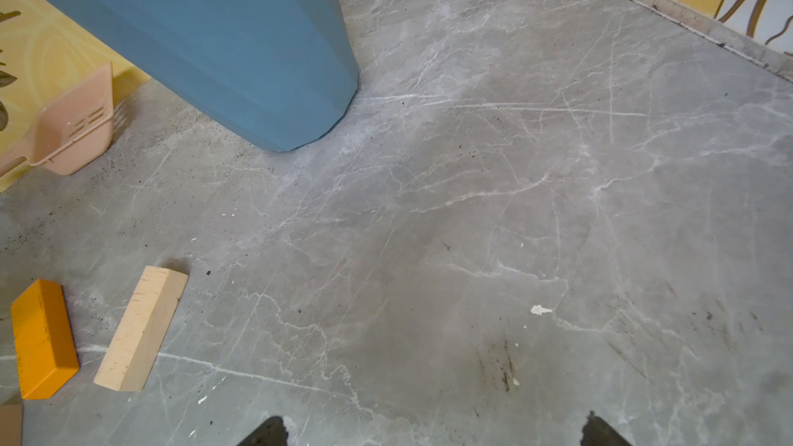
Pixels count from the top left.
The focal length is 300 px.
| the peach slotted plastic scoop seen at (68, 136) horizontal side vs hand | left |
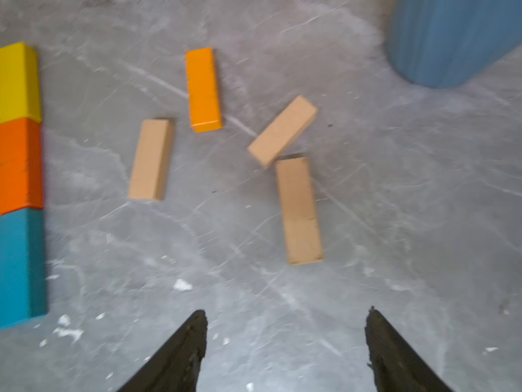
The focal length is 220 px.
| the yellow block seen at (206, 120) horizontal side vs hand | left |
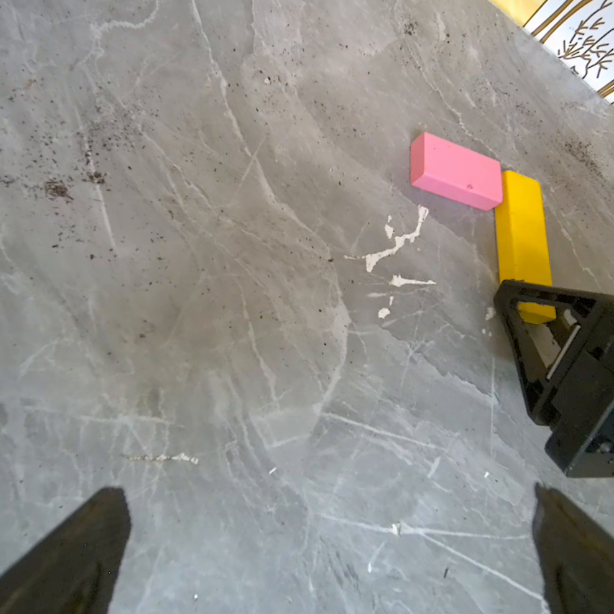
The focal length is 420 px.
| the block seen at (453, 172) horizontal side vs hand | right |
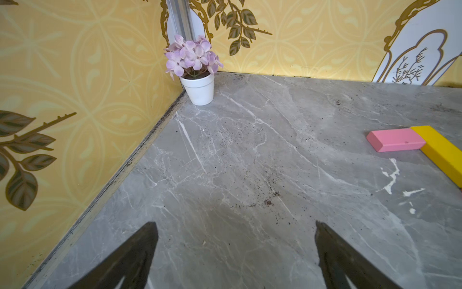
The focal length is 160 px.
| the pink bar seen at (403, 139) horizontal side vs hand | right |
